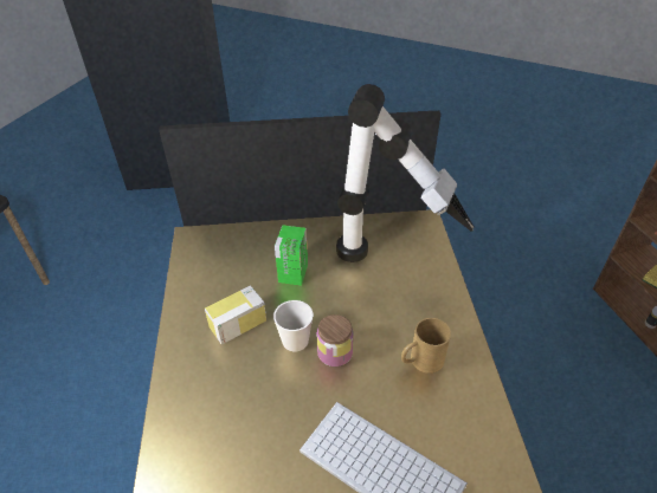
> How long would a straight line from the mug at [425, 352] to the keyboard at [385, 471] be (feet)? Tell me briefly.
0.9 ft
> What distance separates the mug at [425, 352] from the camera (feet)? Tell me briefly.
Looks like 3.9 ft.
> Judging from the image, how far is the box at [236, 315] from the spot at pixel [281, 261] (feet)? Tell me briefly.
Around 0.6 ft.
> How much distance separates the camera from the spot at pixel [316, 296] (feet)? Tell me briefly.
Approximately 4.6 ft.
